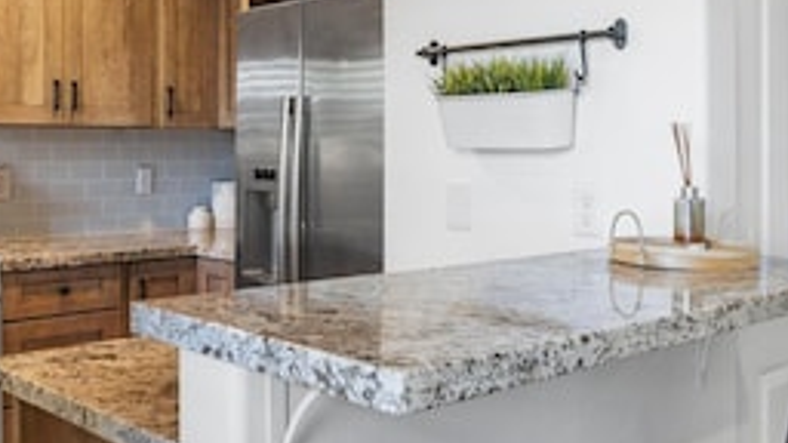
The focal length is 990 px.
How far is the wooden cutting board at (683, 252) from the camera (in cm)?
170.2
